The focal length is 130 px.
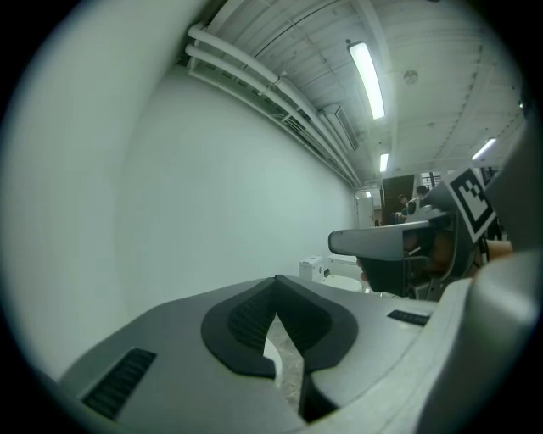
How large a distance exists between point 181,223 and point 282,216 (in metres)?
1.07

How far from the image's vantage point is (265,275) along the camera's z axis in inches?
49.76

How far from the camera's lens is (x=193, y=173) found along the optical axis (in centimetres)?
86.8

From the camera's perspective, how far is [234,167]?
1124 mm

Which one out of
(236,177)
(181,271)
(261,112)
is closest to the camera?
(181,271)

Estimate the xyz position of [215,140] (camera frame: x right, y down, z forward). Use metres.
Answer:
(-0.512, -0.673, 0.993)

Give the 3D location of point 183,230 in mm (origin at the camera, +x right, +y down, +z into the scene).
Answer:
(-629, 106, 800)

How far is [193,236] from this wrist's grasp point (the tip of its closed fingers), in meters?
0.94

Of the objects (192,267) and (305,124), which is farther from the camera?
(305,124)

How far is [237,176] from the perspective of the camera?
1.15 meters

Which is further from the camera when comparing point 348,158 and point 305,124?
point 348,158

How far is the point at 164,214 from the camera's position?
2.340ft

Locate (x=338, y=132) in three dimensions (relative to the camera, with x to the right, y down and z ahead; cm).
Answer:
(109.1, -137.6, 177.1)

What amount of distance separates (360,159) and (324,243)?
8.176 feet

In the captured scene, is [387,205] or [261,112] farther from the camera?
[387,205]

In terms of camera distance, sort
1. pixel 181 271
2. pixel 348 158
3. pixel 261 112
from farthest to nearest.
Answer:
pixel 348 158 > pixel 261 112 > pixel 181 271

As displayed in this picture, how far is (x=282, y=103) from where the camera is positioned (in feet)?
3.87

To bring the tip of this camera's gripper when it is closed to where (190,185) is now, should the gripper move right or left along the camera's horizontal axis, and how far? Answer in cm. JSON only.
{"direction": "left", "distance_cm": 62.0}

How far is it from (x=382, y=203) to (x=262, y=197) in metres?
5.37

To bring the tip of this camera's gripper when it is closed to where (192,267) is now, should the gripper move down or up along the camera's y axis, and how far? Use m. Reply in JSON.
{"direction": "down", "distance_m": 0.329}

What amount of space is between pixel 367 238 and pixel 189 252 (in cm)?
101.8

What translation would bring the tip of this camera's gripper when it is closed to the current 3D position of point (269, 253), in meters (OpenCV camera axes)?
(-0.040, 0.352, 1.226)

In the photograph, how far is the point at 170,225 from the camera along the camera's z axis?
74.1 cm

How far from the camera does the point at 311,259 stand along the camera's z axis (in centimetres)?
133.1

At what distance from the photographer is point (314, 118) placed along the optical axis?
4.626 feet

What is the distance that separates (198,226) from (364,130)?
2.93m

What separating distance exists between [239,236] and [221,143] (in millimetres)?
872
